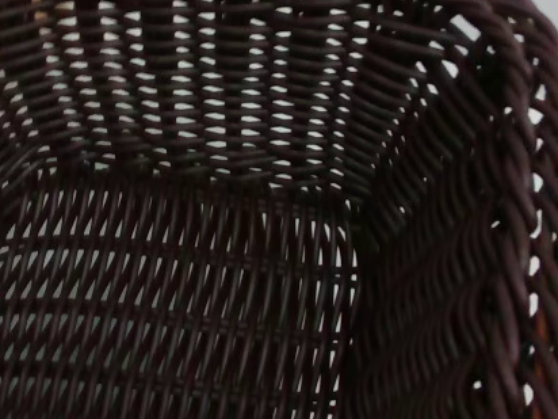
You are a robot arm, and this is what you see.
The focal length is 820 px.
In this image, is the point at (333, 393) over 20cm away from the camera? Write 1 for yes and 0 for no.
1

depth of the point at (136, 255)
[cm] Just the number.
33.5

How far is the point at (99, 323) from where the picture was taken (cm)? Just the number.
31.7

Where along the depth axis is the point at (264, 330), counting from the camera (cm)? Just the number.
32.8

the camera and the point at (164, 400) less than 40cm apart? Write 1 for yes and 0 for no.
1

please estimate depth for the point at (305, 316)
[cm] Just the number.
33.5

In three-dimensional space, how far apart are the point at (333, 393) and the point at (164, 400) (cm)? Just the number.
6.5

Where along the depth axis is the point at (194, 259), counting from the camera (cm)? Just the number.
33.7

